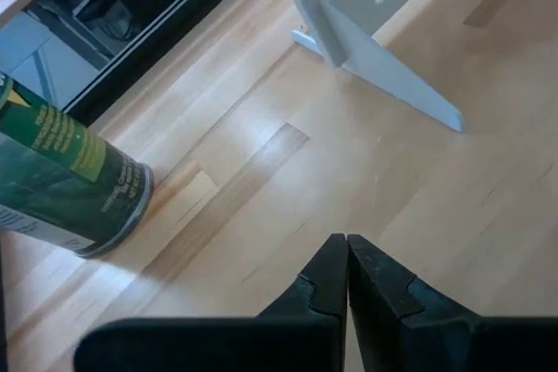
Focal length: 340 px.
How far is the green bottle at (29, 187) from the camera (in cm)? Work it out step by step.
Actual span ≈ 6.3 cm
Opposite edges: (3, 227), (74, 120)
Span in pixels = √((74 − 3)² + (227 − 120)²) = 128 px
Distance from the camera = focal length × actual span ÷ span in pixels = 340 × 6.3 ÷ 128 = 16.7 cm
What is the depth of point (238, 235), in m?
0.16
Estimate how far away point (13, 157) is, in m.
0.15
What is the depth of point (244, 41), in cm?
25.4
